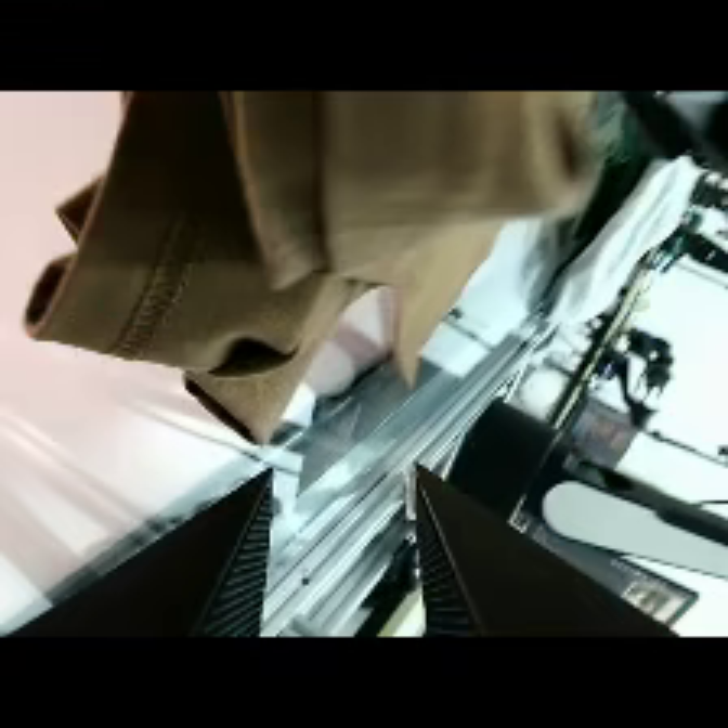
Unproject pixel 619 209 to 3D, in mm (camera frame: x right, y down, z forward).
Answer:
(281, -168, 785)

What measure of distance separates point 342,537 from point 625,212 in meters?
0.468

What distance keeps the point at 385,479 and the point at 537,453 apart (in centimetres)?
19.1

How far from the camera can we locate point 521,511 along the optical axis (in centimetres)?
72.2

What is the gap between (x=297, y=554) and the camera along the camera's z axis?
0.474m

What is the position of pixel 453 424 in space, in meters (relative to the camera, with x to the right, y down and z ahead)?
(0.097, 0.041, 0.671)

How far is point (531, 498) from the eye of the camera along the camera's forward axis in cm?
71.3

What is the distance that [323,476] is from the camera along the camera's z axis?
17.25 inches

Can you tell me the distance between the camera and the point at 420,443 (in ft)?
2.006

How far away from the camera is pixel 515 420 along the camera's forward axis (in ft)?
2.392

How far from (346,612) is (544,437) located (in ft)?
0.789

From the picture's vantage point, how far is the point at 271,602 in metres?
0.477

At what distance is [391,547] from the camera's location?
28.06 inches

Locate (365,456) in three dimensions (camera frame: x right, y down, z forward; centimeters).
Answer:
(1.6, 5.1, 49.3)

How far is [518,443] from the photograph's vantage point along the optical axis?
2.333 feet
